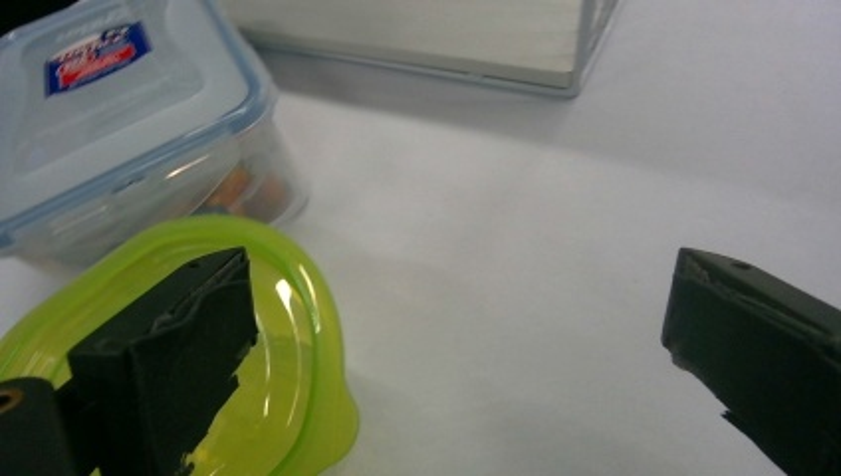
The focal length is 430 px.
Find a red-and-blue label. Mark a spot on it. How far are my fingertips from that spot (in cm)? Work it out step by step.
Where the fingertips would meet: at (453, 262), depth ~ 11.2 cm
Red-and-blue label: at (96, 54), depth ~ 21.3 cm
Ahead = object depth - fingertip depth = 21.3 - 11.2 = 10.1 cm
Right of the fingertips ~ -17.0 cm
Down from the fingertips ~ -9.8 cm
Distance = sqrt(ahead**2 + right**2 + down**2) = sqrt(10.1**2 + (-17.0)**2 + (-9.8)**2) = 22.1 cm
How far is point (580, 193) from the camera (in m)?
0.202
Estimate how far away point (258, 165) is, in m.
0.190
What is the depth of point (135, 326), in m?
0.061
